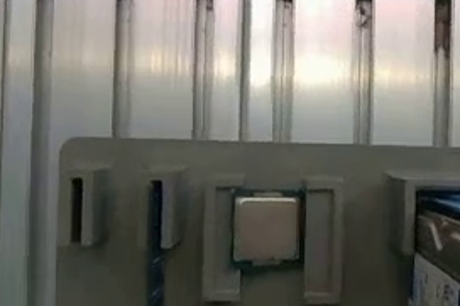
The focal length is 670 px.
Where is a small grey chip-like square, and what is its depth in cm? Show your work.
Location: (268, 218)
Edge pixels: (265, 263), (267, 194)
Span in pixels = sqrt((267 - 265)^2 + (263 - 194)^2) = 69 px
Physical span: about 3.3 cm
Distance from the camera = focal length * physical span / span in pixels = 670 * 3.3 / 69 = 32.0 cm
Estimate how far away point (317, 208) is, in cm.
31.9
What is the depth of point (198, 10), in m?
0.344
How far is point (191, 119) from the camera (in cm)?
33.5
